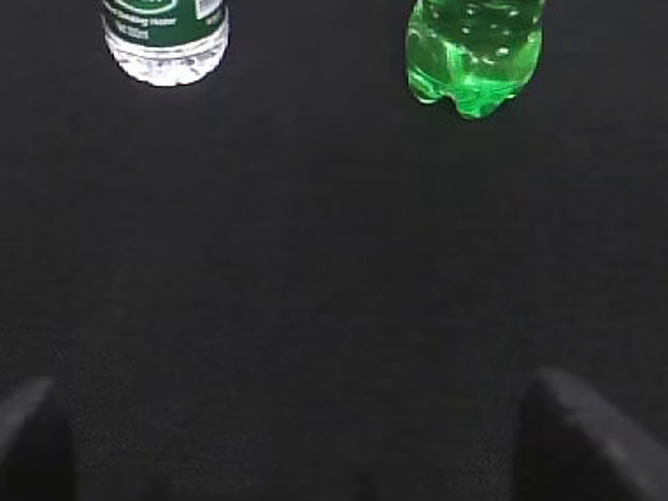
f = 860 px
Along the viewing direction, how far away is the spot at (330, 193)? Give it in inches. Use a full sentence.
The depth of the spot at (330, 193) is 12.2 inches.

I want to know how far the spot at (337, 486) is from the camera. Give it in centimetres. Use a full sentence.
The camera sees the spot at (337, 486) at a depth of 24.0 centimetres.

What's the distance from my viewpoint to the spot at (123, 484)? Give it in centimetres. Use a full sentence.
Measured from the camera, the spot at (123, 484) is 23.7 centimetres away.

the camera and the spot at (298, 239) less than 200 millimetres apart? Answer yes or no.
no

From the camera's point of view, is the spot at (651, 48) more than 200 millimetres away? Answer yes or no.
yes

